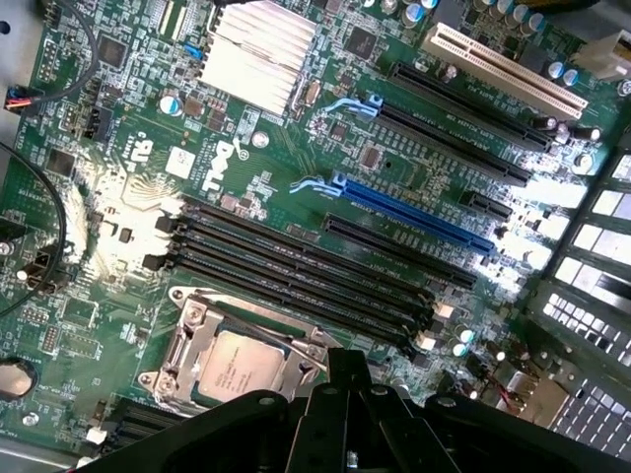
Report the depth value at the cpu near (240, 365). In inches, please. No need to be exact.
8
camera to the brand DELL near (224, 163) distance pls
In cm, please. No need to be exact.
19
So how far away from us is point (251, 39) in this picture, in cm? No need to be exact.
17
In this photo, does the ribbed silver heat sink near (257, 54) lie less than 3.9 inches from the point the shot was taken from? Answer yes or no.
No
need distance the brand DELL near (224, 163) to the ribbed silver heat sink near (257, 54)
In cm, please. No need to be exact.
5
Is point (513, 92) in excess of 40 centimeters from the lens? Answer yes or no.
No
